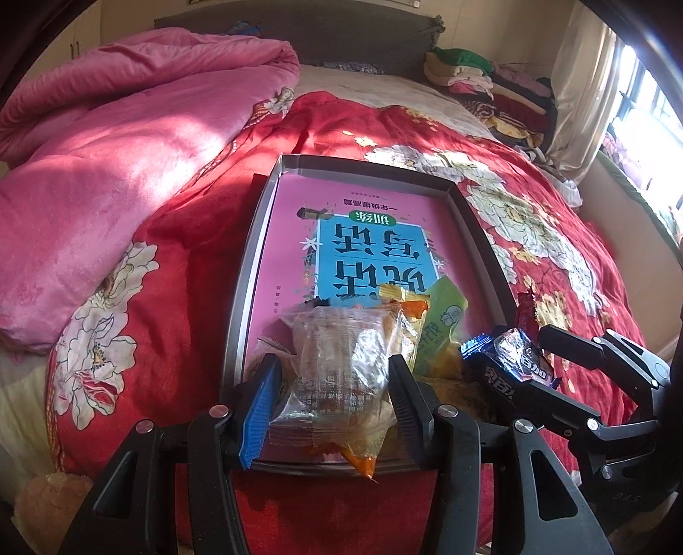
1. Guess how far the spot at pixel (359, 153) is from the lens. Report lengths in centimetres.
The depth is 36.1 cm.
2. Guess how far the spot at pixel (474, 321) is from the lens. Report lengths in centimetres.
The depth is 21.2 cm.
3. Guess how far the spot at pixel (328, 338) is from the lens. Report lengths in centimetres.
The depth is 10.6 cm.
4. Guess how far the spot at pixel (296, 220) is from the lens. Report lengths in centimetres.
The depth is 24.9 cm.
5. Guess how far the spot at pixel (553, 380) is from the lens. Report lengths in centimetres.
The depth is 11.8 cm.
